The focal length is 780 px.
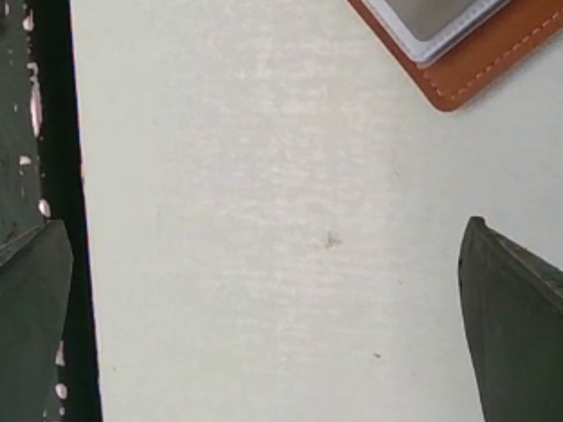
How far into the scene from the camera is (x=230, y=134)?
0.774 feet

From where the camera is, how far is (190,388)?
26.2 cm

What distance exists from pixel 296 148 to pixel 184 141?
3.7cm

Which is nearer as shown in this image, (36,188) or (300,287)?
(300,287)

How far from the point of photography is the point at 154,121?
0.245m

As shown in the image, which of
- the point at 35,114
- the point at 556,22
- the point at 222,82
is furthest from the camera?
the point at 35,114

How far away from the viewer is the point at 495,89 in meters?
0.203

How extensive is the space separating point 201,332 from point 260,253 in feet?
0.118

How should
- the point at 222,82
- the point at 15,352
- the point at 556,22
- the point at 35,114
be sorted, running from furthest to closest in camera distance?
the point at 35,114, the point at 222,82, the point at 556,22, the point at 15,352

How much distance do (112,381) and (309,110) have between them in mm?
121

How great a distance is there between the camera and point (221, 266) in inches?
9.73

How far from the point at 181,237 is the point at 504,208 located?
101 millimetres

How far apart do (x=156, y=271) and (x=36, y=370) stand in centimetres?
12.9

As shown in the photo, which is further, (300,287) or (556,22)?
(300,287)

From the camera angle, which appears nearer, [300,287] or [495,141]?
[495,141]

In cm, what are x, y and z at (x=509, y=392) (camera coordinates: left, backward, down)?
(-3.5, -12.1, 2.7)

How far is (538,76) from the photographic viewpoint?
199 millimetres

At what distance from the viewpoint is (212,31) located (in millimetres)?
230

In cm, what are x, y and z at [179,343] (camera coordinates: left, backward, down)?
(3.4, -26.0, 4.3)

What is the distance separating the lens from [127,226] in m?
0.258

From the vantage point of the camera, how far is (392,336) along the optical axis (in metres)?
0.231

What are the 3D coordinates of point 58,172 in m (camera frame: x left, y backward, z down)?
(0.076, -0.264, -0.013)
